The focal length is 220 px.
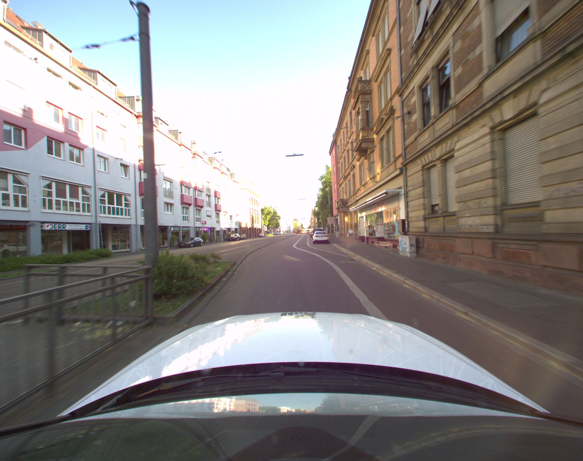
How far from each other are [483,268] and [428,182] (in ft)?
15.4

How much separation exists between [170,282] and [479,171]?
905cm

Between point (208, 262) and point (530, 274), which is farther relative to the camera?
point (208, 262)

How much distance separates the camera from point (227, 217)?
174 feet

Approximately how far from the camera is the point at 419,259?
31.1 feet

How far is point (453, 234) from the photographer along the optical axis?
304 inches

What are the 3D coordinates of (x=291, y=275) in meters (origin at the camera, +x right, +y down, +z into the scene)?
(-0.15, 1.63, 7.70)

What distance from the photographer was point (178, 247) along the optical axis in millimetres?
30925

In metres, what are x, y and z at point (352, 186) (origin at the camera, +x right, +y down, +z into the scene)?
(6.40, -4.75, 24.66)

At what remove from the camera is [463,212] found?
24.1 feet

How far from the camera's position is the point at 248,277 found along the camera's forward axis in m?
7.33

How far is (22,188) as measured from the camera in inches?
619

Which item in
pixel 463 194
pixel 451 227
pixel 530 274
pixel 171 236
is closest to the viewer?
pixel 530 274

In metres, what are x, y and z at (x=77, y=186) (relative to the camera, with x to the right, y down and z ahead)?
(-18.58, -3.61, 18.54)

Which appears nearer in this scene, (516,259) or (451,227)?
(516,259)

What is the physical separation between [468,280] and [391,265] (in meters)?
2.97

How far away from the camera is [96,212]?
20.1 meters

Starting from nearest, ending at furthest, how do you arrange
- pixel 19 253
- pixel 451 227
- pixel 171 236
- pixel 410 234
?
pixel 451 227 → pixel 410 234 → pixel 19 253 → pixel 171 236

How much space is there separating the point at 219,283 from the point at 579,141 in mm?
8615

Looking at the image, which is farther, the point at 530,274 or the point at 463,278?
the point at 463,278

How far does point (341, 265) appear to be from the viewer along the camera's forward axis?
9803 mm

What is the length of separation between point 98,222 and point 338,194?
29.8 m

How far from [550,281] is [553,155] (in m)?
2.63
